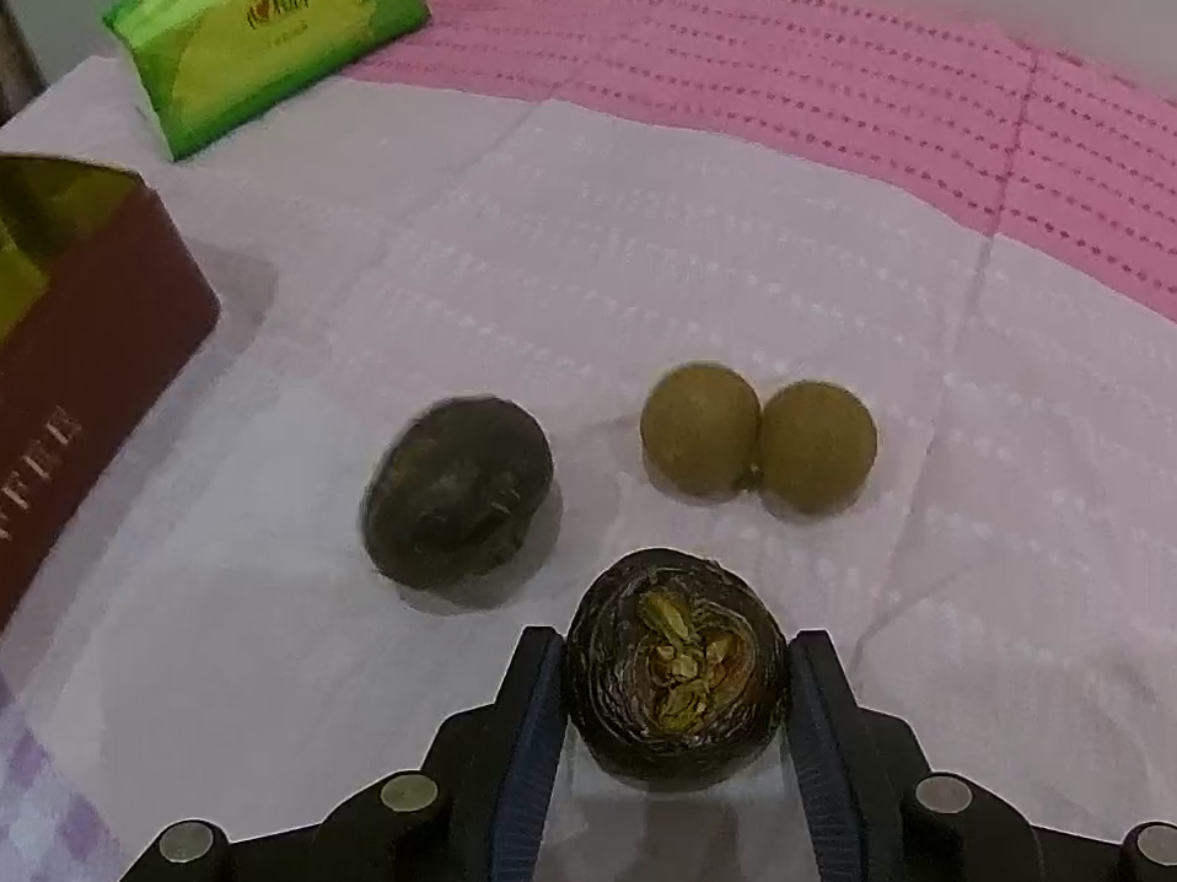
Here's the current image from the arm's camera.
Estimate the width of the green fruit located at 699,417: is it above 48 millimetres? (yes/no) no
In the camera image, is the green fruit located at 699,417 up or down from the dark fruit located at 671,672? up
